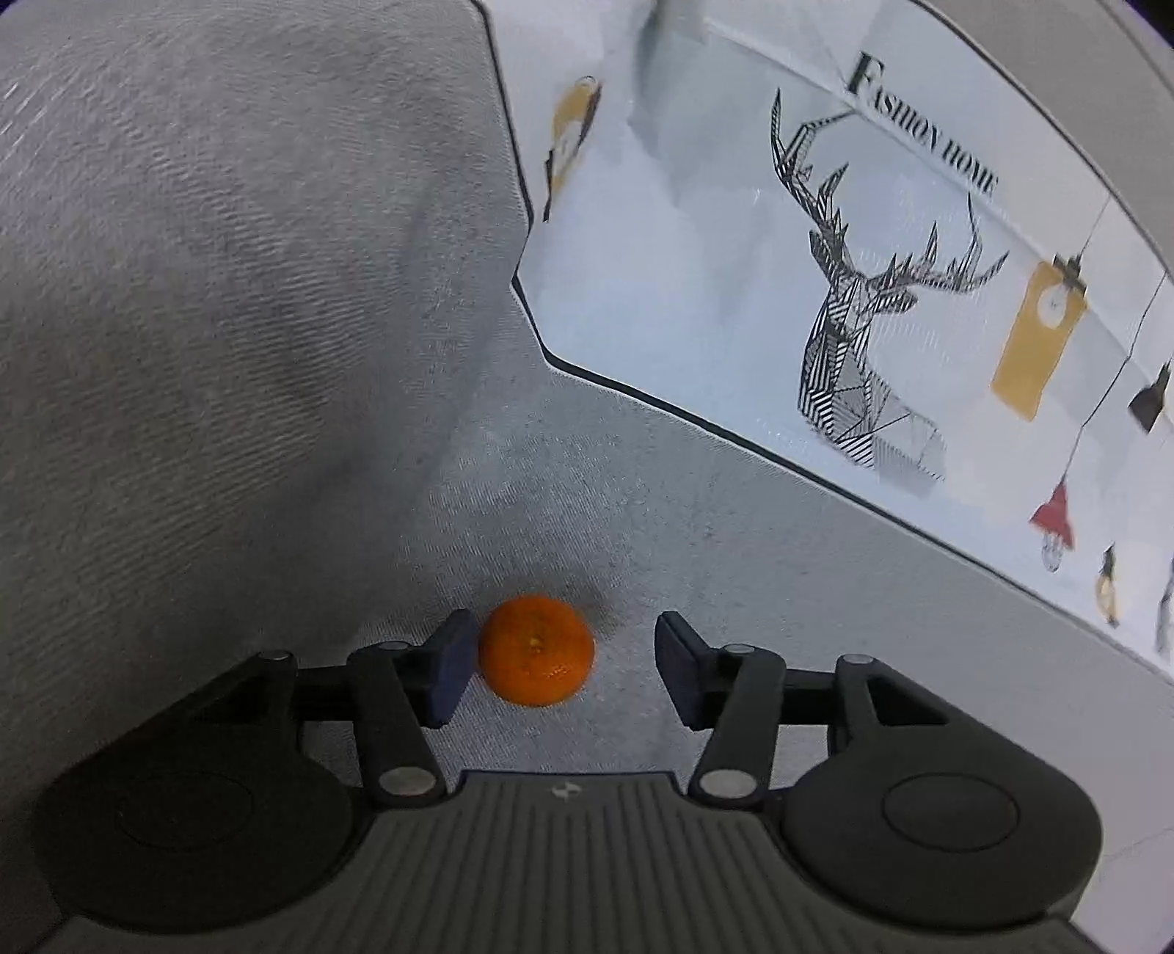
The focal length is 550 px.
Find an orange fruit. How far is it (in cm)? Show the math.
Pixel: (536, 643)
Opposite edges: (536, 594), (536, 706)
Size in pixels = 706 - 594 = 112 px
Actual size ≈ 3.7 cm
Distance = focal length × actual size / size in pixels = 550 × 3.7 / 112 = 18.2 cm
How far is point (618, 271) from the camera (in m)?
0.263
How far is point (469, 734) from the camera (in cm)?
17.2
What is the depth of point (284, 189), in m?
0.075
